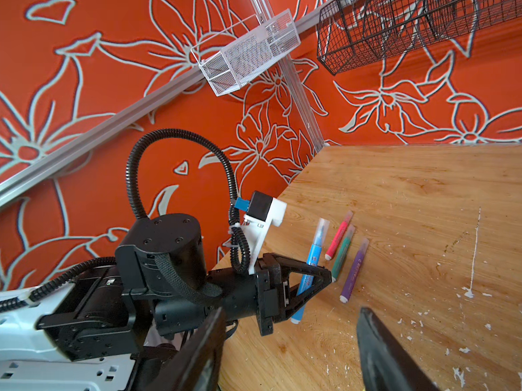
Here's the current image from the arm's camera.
<question>Consider two claims. First: the translucent pen cap @ column 322, row 228 is farther from the lens than the green pen @ column 344, row 247. Second: the green pen @ column 344, row 247 is farther from the lens than the translucent pen cap @ column 322, row 228. Which one is correct, the first claim or the second claim?
A: the first claim
B: the second claim</question>
<answer>B</answer>
<question>If the items were listed from top to bottom as they appear in the image, would the translucent pen cap @ column 322, row 228 come before the purple pen @ column 346, row 293?
A: yes
B: no</question>
<answer>A</answer>
<question>Would a student be correct in claiming the camera is closer to the translucent pen cap @ column 322, row 228 than to the green pen @ column 344, row 247?
A: no
B: yes</question>
<answer>B</answer>
<question>Which side of the photo, top or bottom, should a crop start from so that the purple pen @ column 346, row 293 disappears before the translucent pen cap @ column 322, row 228?
A: bottom
B: top</question>
<answer>A</answer>
<question>Which way, left or right, is the wrong direction to pan the camera to centre the green pen @ column 344, row 247?
A: left
B: right</question>
<answer>A</answer>
